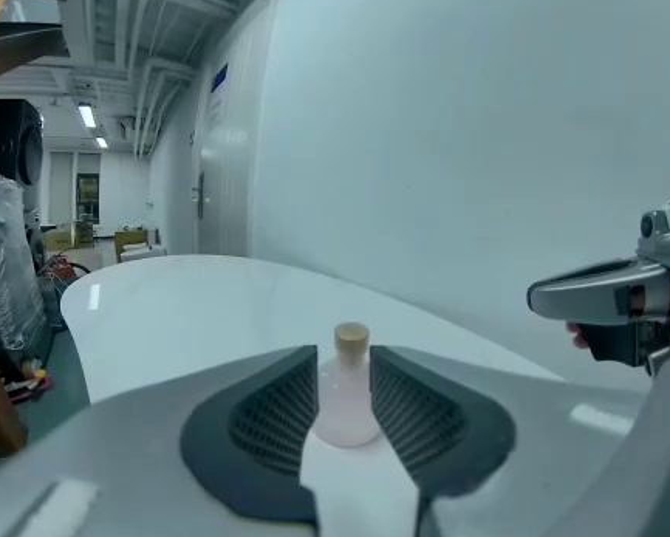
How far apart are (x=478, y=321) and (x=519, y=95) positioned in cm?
40.8

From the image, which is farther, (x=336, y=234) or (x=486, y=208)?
(x=336, y=234)

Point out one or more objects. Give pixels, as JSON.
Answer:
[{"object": "flask", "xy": [344, 393]}]

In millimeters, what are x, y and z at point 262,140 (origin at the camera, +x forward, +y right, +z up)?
(796, -287, 488)

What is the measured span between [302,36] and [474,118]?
27.31 inches

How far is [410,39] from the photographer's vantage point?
354mm

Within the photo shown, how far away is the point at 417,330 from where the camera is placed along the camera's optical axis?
15.25 inches

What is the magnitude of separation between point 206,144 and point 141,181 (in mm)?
3970

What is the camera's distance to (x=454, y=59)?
0.313m

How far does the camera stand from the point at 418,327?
1.305 feet

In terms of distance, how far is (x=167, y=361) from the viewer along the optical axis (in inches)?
10.54

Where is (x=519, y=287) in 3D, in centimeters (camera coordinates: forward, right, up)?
(33.4, 30.8, -4.0)

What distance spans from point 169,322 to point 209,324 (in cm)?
7.1

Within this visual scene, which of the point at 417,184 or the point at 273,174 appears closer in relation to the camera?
the point at 417,184

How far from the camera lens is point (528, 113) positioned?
0.858 feet

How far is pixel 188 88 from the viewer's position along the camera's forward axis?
170.3 cm

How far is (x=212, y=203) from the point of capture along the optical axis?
1281 mm

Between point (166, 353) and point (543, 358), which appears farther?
point (543, 358)
